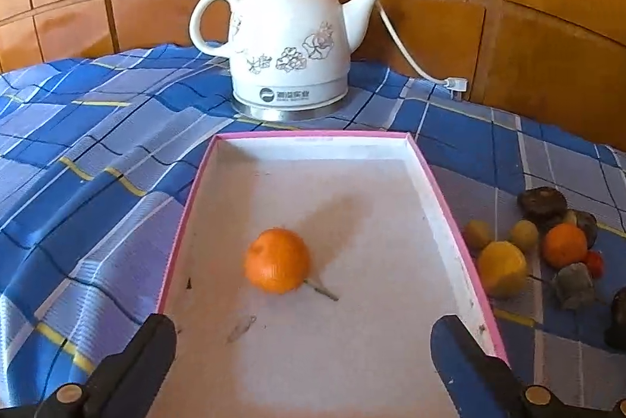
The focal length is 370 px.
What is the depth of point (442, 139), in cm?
39.3
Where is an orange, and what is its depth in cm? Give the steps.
Pixel: (276, 259)
Opposite edges: (249, 246), (307, 275)
Size in the image = √((307 - 249)² + (275 - 246)²) = 65 px
Physical size ≈ 4.0 cm
Depth = focal length × physical size / size in the image = 370 × 4.0 / 65 = 22.8 cm
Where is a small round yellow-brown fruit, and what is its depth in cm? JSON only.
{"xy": [524, 234], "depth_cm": 26.2}
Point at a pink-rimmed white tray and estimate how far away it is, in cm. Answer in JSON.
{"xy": [293, 404], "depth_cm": 18.1}
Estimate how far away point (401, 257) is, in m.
0.26
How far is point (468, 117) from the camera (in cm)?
44.6
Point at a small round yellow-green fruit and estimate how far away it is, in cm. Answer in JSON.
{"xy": [501, 264], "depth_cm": 23.1}
